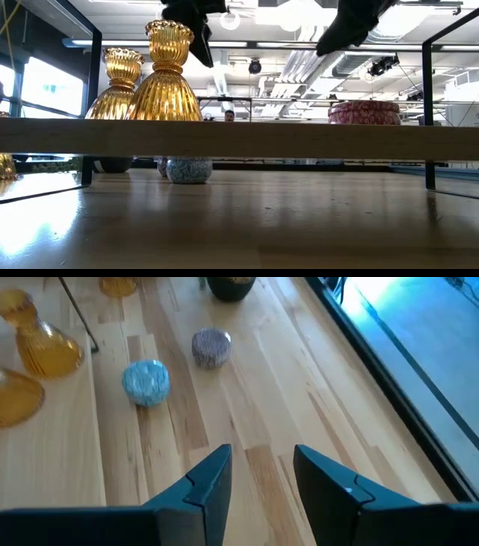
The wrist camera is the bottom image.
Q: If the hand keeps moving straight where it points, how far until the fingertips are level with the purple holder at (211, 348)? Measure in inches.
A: roughly 11.4 in
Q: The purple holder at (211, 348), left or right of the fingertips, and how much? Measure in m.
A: left 0.062 m
